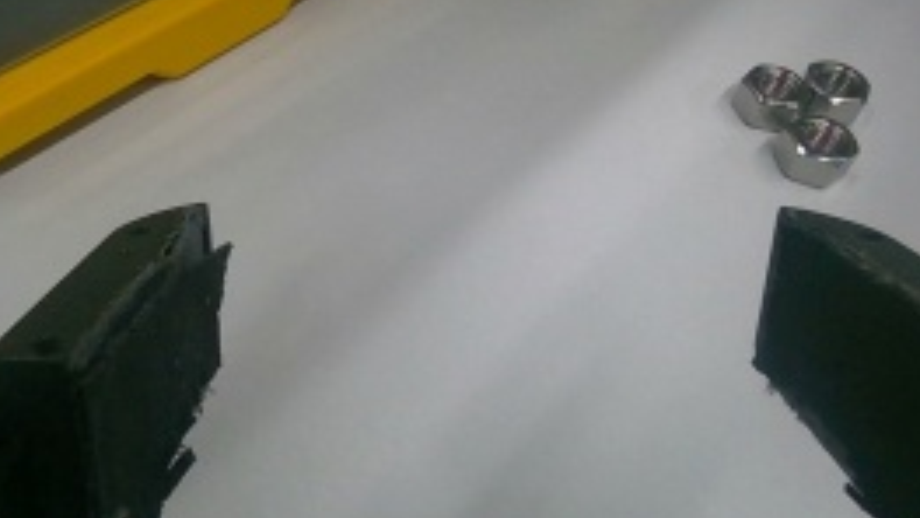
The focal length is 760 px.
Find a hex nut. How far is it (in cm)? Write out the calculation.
Location: (816, 148)
Endpoints: (790, 126), (842, 177)
Span in pixels = √((842 − 790)² + (177 − 126)²) = 73 px
Real span ≈ 2.2 cm
Distance = focal length × real span / span in pixels = 760 × 2.2 / 73 = 22.9 cm
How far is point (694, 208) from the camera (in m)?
0.237
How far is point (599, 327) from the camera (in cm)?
20.8
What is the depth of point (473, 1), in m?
0.301
